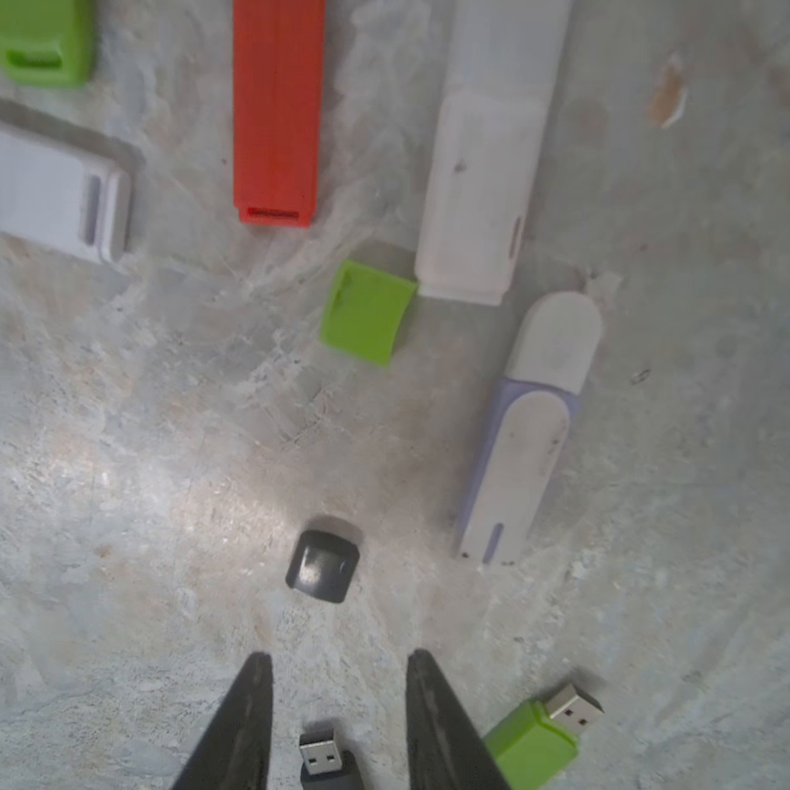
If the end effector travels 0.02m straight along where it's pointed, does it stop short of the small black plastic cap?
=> yes
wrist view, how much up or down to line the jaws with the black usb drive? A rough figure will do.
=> down by 0.08m
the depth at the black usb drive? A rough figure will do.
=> 0.15m
